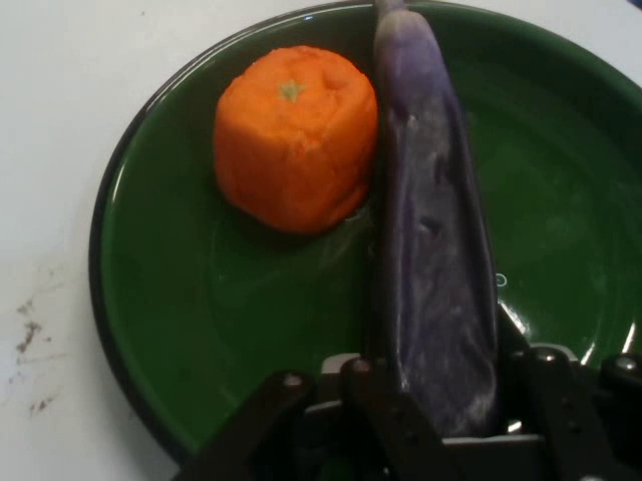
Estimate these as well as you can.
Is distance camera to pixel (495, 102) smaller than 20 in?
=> yes
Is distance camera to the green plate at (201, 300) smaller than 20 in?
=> yes
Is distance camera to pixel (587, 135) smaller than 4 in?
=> no
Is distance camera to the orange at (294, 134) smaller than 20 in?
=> yes
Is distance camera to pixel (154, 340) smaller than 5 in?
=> no
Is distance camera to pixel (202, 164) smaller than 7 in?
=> no
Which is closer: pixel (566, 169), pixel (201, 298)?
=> pixel (201, 298)
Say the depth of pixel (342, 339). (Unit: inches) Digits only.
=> 8.8
